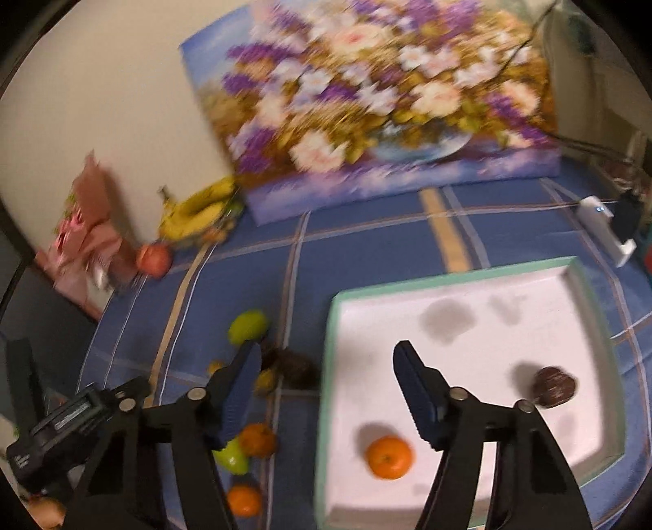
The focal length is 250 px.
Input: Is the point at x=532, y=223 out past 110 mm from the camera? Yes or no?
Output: Yes.
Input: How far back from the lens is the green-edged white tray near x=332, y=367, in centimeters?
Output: 21.9 cm, roughly.
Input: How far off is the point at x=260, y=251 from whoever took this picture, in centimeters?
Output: That's 39.4 cm.
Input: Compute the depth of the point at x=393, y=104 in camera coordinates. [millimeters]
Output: I'd estimate 283 mm.
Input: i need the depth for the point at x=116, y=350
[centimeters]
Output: I'd say 38.3 cm.
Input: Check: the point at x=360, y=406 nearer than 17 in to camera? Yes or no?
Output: Yes.
